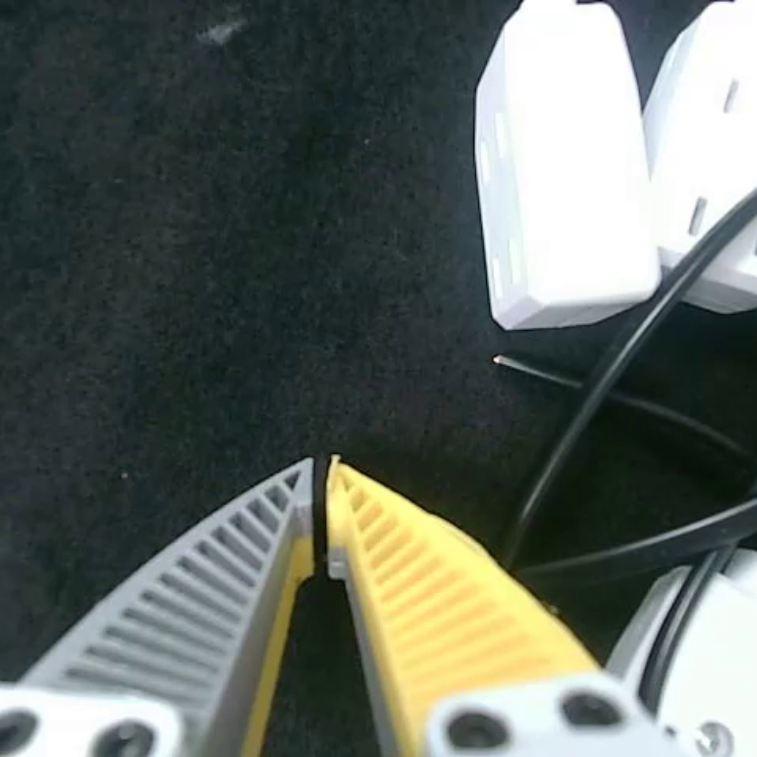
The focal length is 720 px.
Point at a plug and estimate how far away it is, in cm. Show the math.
Position in the image: (560, 161)
Endpoints: (477, 170), (644, 153)
Apparent span = √((644 - 477)² + (170 - 153)²) = 168 px
Actual span ≈ 2.7 cm
Depth = focal length · actual span / apparent span = 720 · 2.7 / 168 = 11.6 cm
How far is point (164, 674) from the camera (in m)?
0.08
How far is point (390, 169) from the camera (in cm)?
13.1
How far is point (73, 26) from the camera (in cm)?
12.9
